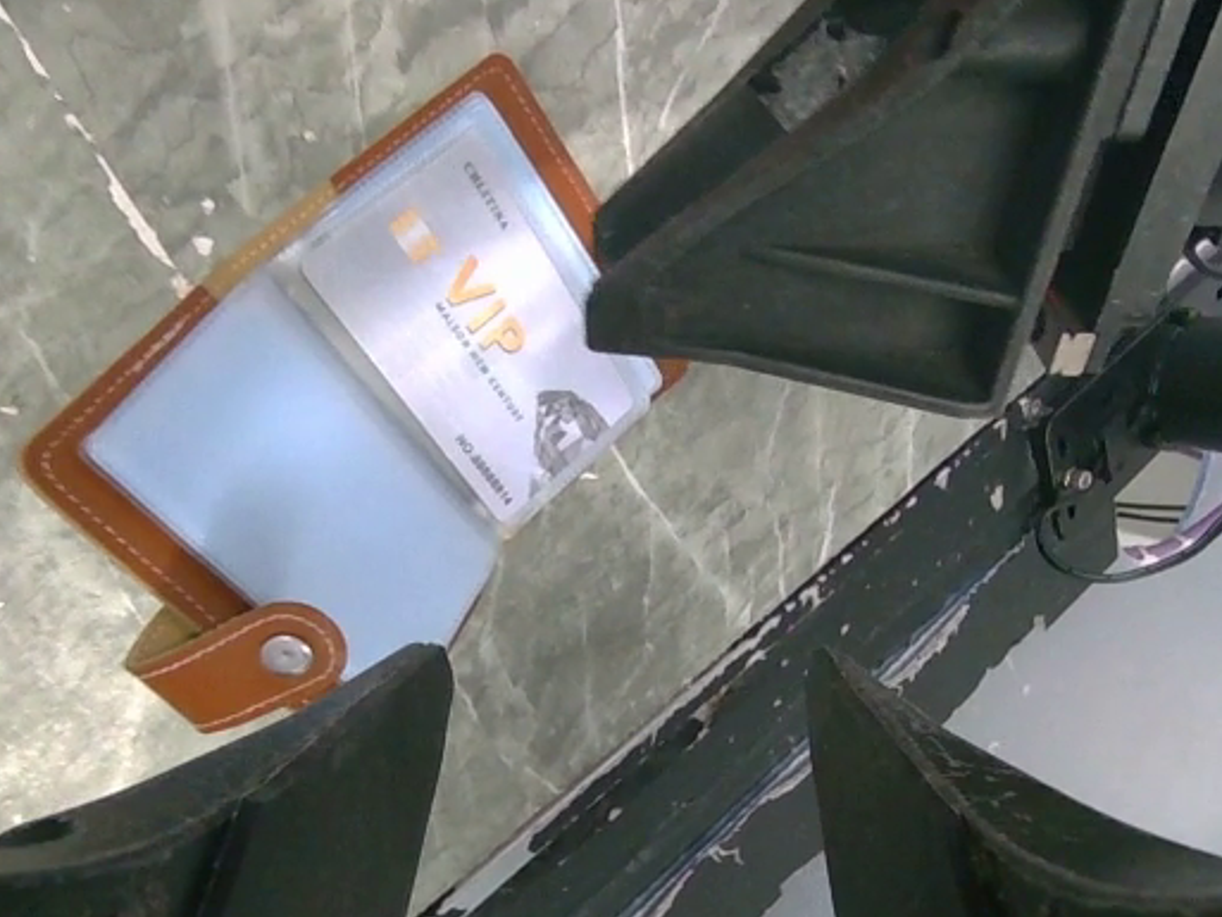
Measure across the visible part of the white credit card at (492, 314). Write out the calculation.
Physical size ~ 9.0 cm
Opposite edges: (392, 184), (598, 453)
Apparent size = sqrt((598 - 392)**2 + (453 - 184)**2) = 339 px
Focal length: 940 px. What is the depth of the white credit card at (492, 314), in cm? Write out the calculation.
Distance = focal length * physical size / apparent size = 940 * 9.0 / 339 = 25.0 cm
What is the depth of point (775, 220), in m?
0.163
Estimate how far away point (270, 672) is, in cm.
19.9
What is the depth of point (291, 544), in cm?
22.1
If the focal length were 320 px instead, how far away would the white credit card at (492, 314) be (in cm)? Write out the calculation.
Distance = focal length * physical size / apparent size = 320 * 9.0 / 339 = 8.5 cm
